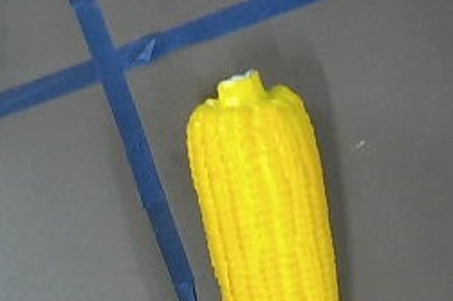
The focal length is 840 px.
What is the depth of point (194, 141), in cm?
33.0
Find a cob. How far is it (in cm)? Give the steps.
Position in the image: (255, 161)
Opposite edges: (220, 291), (334, 268)
Apparent size = sqrt((334 - 220)^2 + (291 - 268)^2) = 116 px
Real size: about 4.7 cm
Distance from the camera = focal length * real size / apparent size = 840 * 4.7 / 116 = 34.0 cm
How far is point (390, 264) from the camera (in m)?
0.384
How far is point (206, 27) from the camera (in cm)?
34.5
